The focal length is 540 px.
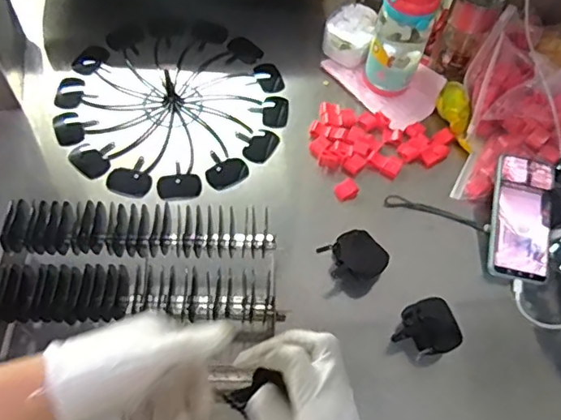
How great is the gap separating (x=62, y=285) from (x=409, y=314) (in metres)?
0.385

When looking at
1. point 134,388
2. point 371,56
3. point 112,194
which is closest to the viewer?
point 134,388

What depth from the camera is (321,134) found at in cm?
77.5

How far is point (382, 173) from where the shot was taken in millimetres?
753

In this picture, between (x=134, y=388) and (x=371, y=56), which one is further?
(x=371, y=56)

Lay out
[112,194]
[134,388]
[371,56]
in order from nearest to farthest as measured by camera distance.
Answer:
[134,388] < [112,194] < [371,56]

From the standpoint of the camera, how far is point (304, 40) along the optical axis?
2.889ft

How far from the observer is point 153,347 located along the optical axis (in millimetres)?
364

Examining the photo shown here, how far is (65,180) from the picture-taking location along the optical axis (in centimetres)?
74.0

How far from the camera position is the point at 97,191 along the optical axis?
0.726 m

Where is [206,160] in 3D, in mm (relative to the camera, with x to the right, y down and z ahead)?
(-103, -69, 755)

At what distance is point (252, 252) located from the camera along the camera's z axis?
0.614 meters

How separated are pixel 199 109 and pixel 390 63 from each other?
287 millimetres

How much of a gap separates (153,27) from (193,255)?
0.424 m

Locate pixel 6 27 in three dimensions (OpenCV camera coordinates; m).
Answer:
(-0.385, -0.257, 0.762)

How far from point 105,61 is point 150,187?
0.842 feet

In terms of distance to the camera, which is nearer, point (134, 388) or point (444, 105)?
point (134, 388)

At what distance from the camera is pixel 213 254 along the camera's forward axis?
24.14 inches

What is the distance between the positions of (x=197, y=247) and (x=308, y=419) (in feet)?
0.949

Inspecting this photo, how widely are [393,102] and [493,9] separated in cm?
18.2

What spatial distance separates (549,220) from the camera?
27.40 inches

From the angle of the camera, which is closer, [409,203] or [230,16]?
[409,203]

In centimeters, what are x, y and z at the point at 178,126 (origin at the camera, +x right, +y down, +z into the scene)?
(-14.6, -12.0, 77.5)
